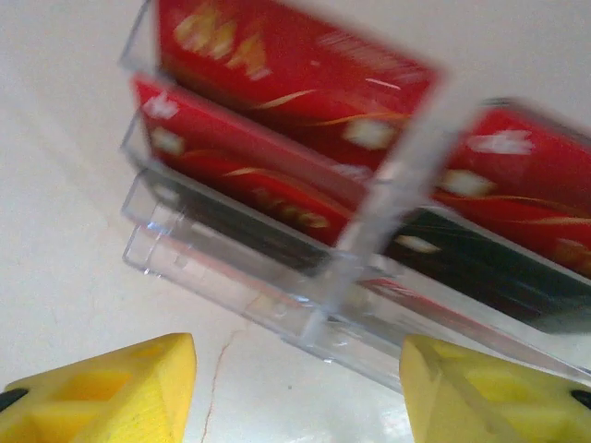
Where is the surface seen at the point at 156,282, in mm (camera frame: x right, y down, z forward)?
(-78, 35, 205)

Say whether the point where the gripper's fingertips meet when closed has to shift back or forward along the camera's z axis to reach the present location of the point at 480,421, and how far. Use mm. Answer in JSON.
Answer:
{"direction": "back", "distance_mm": 37}

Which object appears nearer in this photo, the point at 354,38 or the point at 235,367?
the point at 354,38

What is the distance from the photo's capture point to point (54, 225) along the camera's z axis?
0.676 ft

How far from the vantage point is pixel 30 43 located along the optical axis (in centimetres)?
20.9

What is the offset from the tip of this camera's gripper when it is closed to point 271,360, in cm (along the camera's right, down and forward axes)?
(-1.4, 4.4, 10.9)

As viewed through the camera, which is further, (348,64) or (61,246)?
(61,246)

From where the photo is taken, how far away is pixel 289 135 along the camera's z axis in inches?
4.74

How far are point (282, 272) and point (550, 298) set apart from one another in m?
0.122

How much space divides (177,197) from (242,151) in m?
0.043

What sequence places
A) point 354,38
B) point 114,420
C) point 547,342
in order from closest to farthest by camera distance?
point 114,420 < point 354,38 < point 547,342

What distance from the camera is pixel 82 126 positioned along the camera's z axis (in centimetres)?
20.7

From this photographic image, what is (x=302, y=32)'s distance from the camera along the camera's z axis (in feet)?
0.323

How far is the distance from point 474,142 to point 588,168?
28 mm

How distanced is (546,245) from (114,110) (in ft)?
0.714

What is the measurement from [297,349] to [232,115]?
5.44 inches

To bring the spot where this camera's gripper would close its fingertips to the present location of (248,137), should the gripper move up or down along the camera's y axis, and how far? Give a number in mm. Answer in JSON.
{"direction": "up", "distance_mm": 61}

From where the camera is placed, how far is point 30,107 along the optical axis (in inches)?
8.18

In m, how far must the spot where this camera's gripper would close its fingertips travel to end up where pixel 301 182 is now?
0.056

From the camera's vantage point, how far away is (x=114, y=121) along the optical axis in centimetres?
20.7

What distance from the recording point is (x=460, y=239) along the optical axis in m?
0.118

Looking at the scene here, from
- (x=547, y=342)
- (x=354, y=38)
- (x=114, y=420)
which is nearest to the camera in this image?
(x=114, y=420)

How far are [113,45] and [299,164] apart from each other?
16.2 centimetres

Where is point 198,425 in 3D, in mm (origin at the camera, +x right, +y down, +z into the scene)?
(-54, 115, 202)

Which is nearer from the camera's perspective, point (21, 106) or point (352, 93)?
point (352, 93)

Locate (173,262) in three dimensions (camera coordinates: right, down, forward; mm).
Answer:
(-68, 23, 204)

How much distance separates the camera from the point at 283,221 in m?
0.147
